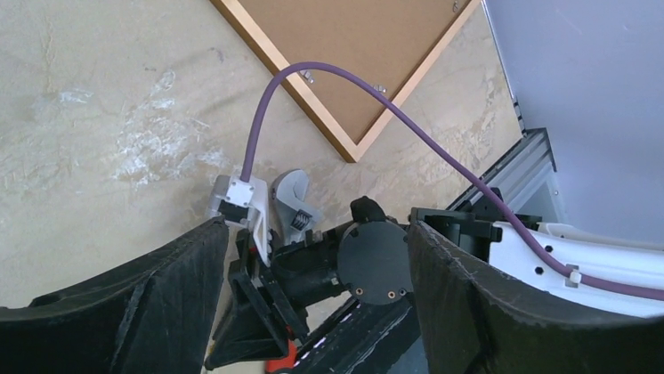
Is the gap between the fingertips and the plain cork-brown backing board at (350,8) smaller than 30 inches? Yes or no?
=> yes
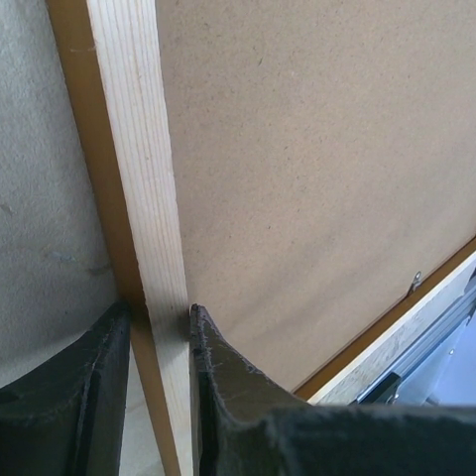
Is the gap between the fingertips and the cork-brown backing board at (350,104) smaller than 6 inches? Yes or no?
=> yes
